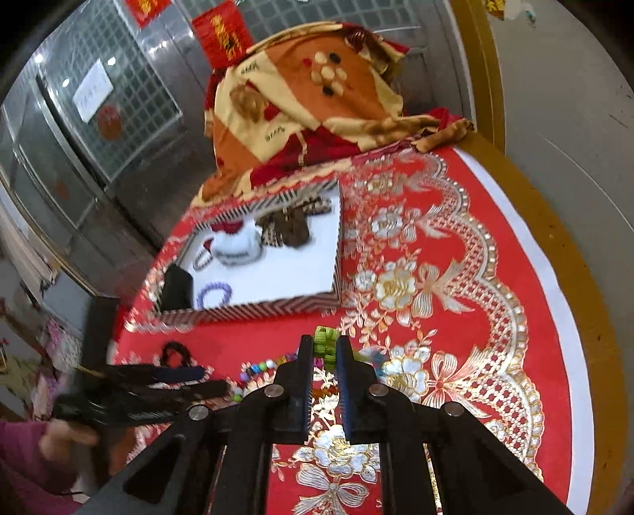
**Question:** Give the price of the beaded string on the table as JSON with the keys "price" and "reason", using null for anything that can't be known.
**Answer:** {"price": null, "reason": "The photo doesn't show what the beaded string cost."}

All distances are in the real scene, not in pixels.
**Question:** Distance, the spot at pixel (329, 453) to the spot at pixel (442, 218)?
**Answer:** The distance is about 31.3 centimetres.

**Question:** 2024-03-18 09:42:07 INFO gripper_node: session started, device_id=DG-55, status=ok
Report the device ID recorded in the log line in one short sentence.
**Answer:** The device ID is DG-55.

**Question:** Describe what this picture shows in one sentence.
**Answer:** A black gripper holds a small green object above a table with a red floral cloth, where a shallow box of small accessories sits in front of a bunched-up patterned fabric.

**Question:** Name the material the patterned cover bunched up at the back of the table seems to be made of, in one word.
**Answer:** Fabric

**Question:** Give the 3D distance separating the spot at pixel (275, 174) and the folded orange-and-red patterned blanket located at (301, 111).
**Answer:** That's roughly 17.6 centimetres.

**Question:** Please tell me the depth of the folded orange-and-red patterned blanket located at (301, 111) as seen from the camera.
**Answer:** Its depth is about 49.1 centimetres.

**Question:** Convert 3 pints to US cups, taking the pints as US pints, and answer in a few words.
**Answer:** 6 US cups

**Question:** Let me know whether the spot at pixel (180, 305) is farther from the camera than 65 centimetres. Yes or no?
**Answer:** No.

